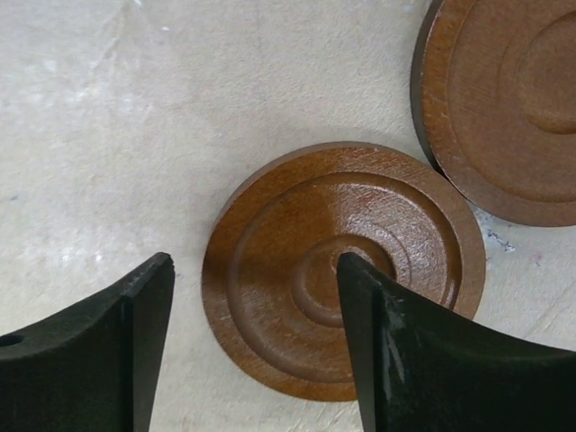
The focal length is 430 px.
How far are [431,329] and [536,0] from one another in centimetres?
12.0

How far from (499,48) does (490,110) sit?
0.79 inches

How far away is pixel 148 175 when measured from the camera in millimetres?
160

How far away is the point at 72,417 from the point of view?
69 millimetres

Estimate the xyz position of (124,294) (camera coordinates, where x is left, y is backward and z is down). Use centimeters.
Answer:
(3.9, -10.0, 1.9)

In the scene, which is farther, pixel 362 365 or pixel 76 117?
pixel 76 117

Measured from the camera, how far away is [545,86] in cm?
15.4

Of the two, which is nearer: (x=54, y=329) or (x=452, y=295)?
(x=54, y=329)

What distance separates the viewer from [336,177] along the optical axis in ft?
0.506

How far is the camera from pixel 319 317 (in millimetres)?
174

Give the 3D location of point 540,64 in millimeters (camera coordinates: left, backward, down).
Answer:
(-86, -152, -52)

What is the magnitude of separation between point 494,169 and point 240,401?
0.146 meters

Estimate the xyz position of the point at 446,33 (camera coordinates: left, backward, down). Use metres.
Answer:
(-0.051, -0.141, -0.059)

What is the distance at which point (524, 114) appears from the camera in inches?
6.05

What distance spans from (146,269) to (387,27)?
0.114 m

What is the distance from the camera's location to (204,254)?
172mm

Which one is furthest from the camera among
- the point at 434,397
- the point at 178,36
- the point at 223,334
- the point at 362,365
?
the point at 223,334

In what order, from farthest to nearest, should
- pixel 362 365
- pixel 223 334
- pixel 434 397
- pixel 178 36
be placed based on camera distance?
pixel 223 334, pixel 178 36, pixel 362 365, pixel 434 397

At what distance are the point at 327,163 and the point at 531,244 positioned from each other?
0.308 feet

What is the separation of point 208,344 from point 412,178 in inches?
4.31

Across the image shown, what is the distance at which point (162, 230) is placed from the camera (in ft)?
0.550

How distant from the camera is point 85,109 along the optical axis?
151mm

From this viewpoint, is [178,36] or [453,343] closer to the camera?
[453,343]
